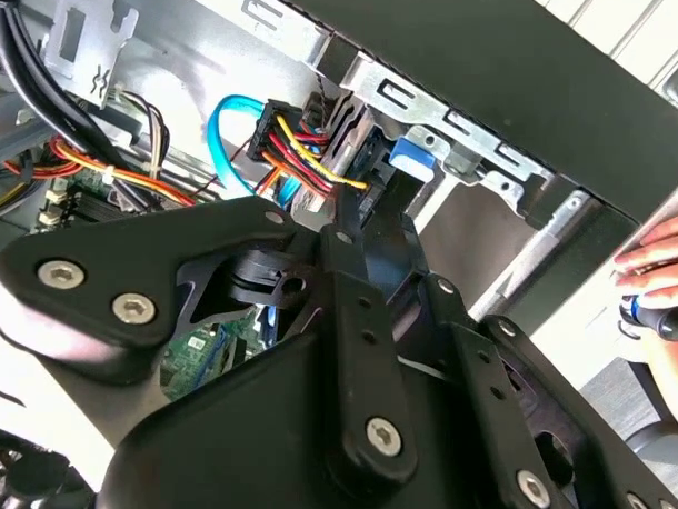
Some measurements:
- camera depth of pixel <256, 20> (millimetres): 126
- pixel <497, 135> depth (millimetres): 146
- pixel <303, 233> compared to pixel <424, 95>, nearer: pixel <303, 233>
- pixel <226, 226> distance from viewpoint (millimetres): 98
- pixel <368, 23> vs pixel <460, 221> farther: pixel <460, 221>
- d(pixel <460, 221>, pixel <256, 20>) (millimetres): 183
